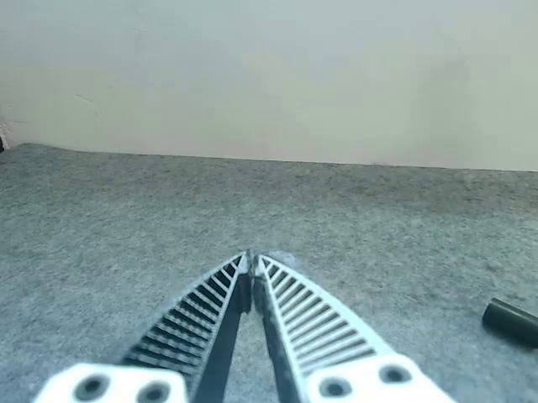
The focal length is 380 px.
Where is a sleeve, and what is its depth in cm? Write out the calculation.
Location: (510, 322)
Opposite edges: (507, 337), (520, 309)
Span in the image = √((520 − 507)² + (337 − 309)²) = 31 px
Actual span ≈ 2.1 cm
Depth = focal length × actual span / span in the image = 380 × 2.1 / 31 = 25.7 cm
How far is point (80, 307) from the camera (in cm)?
28.7
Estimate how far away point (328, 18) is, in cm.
39.0
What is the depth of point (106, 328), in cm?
26.9
